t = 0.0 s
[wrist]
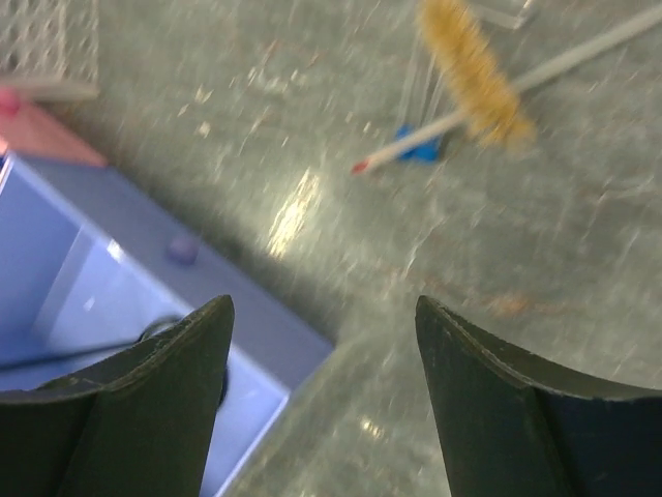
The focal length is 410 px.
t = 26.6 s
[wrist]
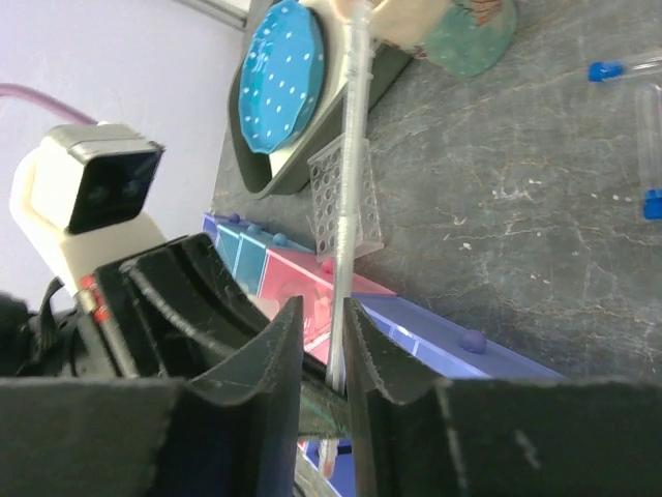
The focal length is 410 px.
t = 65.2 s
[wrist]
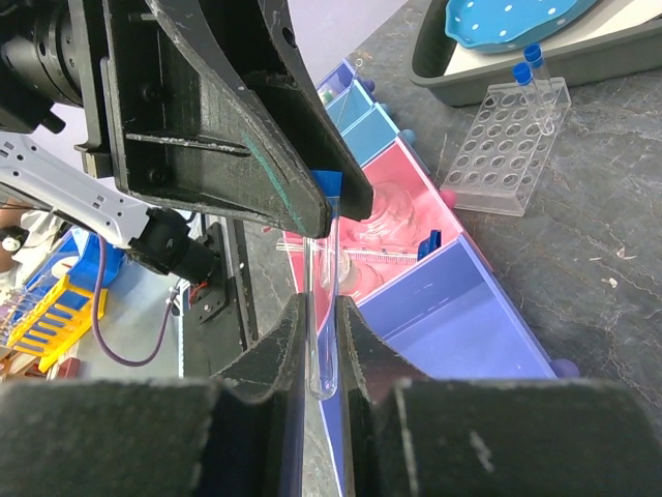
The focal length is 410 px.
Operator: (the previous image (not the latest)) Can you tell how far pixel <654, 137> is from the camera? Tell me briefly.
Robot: About 25.8 cm from the camera.
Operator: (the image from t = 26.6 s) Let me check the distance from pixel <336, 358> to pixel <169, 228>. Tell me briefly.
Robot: About 76.9 cm apart.
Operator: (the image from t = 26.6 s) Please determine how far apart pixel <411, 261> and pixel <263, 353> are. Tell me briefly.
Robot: Estimated: 32.8 cm.
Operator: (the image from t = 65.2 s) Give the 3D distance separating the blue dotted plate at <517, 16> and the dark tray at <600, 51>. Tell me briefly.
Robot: Best guess: 12.2 cm.
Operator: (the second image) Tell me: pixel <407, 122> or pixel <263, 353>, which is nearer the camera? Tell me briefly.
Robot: Pixel <263, 353> is in front.
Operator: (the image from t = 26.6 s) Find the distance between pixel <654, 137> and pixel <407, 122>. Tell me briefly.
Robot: Estimated: 22.1 cm.
